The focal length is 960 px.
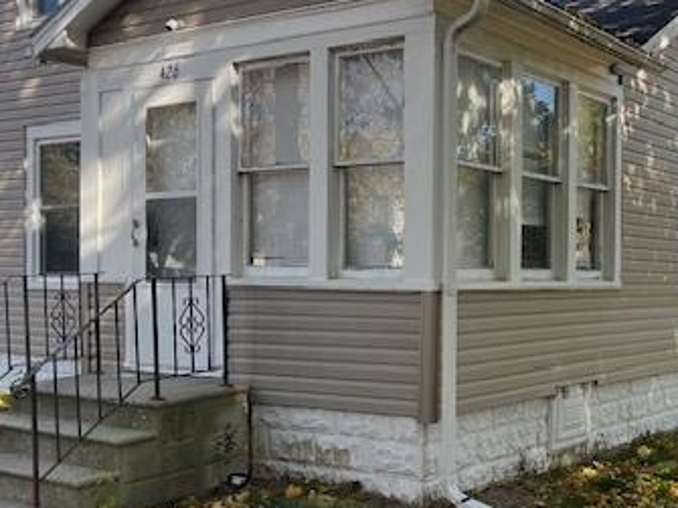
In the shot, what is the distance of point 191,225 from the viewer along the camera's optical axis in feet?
24.9

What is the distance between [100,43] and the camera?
8079 millimetres

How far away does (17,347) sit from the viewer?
35.0 feet

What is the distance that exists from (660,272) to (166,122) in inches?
197

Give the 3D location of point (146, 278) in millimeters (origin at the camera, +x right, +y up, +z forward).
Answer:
(-1433, -187, 7372)

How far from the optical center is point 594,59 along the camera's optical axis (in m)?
7.90

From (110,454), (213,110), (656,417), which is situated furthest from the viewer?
(656,417)

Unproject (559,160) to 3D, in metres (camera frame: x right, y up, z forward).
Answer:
(1.80, 0.76, 7.67)

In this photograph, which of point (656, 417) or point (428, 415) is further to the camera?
point (656, 417)

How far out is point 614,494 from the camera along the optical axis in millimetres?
6942

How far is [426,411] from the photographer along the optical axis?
6188 millimetres

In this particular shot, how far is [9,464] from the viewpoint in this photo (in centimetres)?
636

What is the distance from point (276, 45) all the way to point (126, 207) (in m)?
1.86

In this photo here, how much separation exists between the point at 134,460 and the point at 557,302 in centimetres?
350

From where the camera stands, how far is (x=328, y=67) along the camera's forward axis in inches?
265

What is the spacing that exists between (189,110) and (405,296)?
2483 millimetres

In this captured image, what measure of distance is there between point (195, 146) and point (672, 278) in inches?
202

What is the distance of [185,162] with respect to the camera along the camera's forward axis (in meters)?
7.63

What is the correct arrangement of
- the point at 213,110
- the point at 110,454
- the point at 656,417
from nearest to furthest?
the point at 110,454 → the point at 213,110 → the point at 656,417

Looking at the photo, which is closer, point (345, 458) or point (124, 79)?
point (345, 458)

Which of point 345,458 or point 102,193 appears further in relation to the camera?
point 102,193

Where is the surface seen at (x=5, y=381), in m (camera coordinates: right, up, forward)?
(-3.55, -1.37, 10.62)

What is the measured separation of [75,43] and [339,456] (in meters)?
4.02
